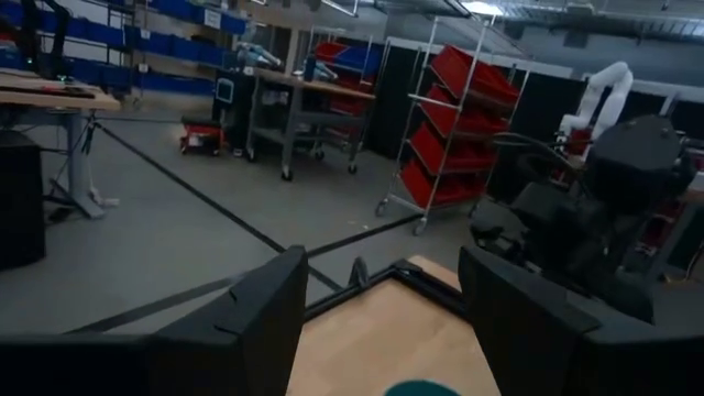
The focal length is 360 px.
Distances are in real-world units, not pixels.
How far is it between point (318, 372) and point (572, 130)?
2379mm

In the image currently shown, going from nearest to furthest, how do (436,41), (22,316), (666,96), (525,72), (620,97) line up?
1. (22,316)
2. (620,97)
3. (666,96)
4. (525,72)
5. (436,41)

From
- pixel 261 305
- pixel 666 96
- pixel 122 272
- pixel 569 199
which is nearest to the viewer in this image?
pixel 261 305

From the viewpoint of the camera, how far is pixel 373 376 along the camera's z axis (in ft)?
1.786

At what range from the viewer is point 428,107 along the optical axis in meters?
2.852

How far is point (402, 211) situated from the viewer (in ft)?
11.118

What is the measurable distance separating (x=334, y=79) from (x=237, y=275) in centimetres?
298.0

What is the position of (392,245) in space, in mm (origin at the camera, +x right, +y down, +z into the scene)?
(281, 335, 2670)

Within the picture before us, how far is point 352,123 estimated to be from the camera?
3947mm

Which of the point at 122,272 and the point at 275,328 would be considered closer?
the point at 275,328

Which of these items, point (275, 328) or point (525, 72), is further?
point (525, 72)

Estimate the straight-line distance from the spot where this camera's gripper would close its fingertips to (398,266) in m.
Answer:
0.772

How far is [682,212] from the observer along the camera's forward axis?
77.76 inches

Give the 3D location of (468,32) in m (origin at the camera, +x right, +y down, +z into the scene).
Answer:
(1.176, -1.747, 3.667)

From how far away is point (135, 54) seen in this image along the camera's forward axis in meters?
4.498

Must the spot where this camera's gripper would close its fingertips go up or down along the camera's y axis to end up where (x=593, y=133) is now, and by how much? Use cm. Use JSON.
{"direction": "up", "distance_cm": 42.7}

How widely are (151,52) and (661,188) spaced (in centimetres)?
552.5

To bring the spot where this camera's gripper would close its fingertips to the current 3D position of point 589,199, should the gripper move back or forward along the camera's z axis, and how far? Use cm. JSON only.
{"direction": "forward", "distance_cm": 20.6}

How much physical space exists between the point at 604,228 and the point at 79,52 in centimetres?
538.6

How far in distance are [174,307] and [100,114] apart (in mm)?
3796

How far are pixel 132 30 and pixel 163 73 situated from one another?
58.7cm

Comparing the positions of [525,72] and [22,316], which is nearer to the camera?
[22,316]

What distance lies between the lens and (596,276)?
303mm

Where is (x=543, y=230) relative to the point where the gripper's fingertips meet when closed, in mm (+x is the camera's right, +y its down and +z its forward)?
(172, 9, 232)

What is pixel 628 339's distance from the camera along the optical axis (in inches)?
2.19

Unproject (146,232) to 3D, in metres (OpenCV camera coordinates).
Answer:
(-1.281, 0.195, 2.183)

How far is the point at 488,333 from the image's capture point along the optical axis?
0.089m
